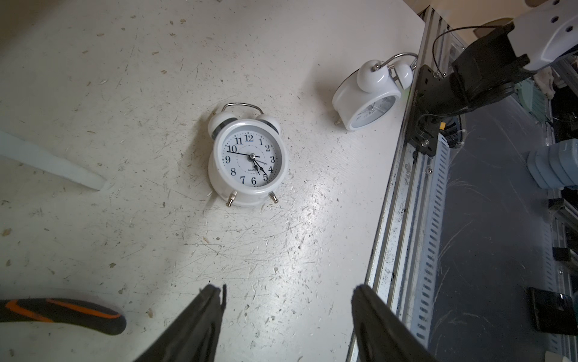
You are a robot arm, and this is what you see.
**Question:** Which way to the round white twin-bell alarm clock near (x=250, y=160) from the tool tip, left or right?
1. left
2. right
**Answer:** 1

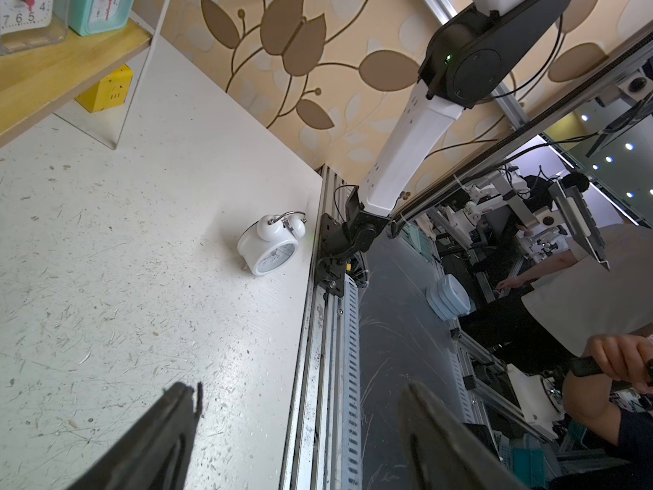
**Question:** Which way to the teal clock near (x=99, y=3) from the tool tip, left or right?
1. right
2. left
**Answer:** 2

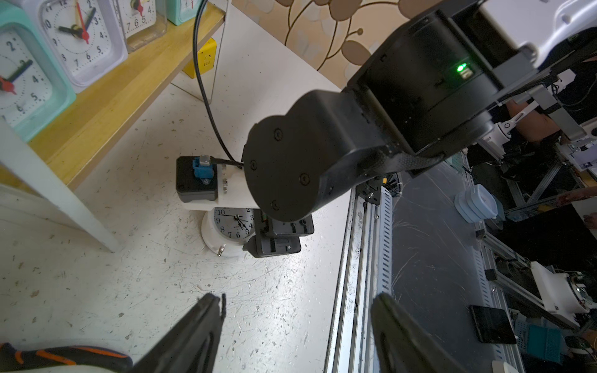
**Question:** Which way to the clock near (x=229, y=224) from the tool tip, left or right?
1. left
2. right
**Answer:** 1

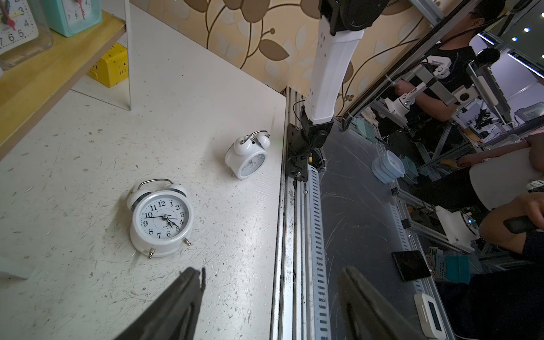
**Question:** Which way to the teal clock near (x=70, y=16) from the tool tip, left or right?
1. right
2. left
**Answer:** 2

